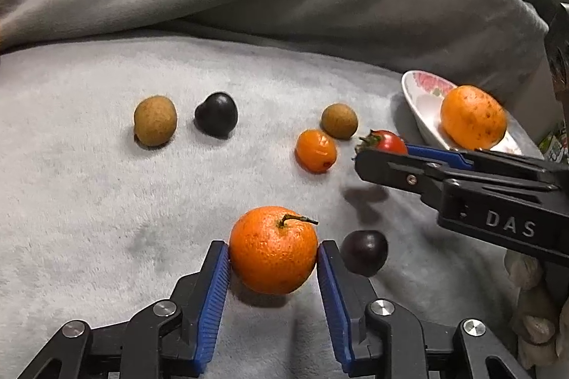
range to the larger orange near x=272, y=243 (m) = 0.11
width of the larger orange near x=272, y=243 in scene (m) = 0.03
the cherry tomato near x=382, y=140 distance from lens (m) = 0.17
